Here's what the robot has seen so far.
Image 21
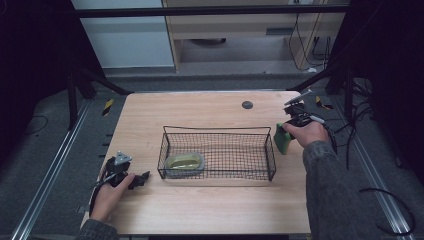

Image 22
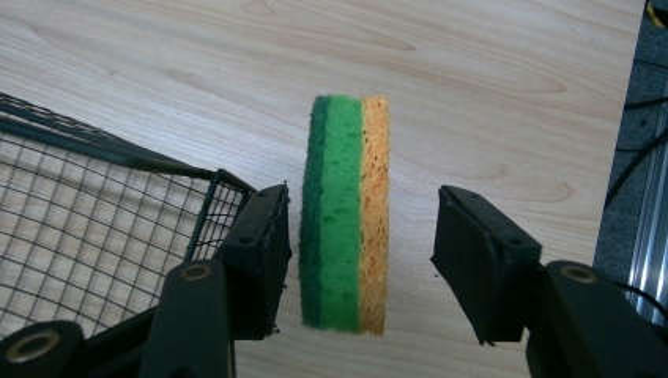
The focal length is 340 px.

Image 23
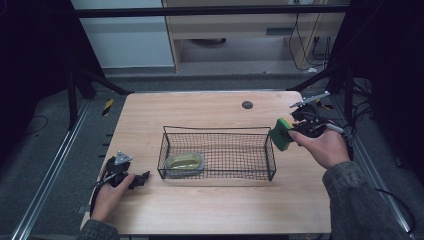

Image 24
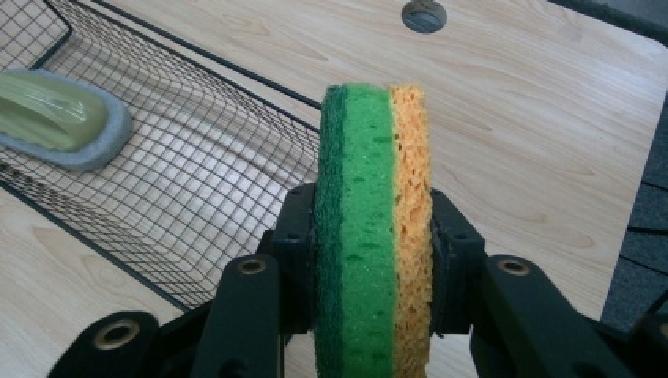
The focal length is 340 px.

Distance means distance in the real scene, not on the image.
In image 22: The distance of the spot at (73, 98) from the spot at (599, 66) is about 328 mm.
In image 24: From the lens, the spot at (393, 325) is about 72 mm away.
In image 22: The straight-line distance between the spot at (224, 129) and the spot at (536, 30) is 207 mm.
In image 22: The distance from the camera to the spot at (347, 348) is 193 mm.
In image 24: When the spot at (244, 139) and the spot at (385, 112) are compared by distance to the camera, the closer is the spot at (385, 112).
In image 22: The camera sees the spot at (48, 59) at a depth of 209 mm.
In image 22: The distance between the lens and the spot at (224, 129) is 206 mm.
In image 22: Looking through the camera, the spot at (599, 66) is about 216 mm away.
